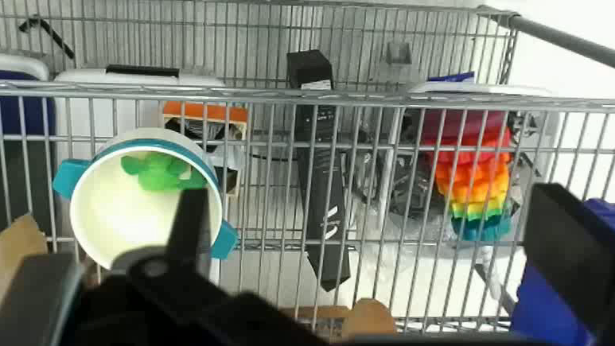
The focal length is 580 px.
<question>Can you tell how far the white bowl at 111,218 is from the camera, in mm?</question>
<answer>I'd say 511 mm.</answer>
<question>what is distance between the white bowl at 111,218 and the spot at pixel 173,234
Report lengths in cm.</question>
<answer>40.9 cm or so.</answer>
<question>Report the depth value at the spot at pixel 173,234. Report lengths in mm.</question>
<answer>129 mm or so.</answer>
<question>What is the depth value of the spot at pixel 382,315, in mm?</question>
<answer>606 mm, roughly.</answer>
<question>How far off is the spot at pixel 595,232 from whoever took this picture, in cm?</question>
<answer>Its depth is about 13.6 cm.</answer>
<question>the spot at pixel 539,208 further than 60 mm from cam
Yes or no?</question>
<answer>Yes</answer>
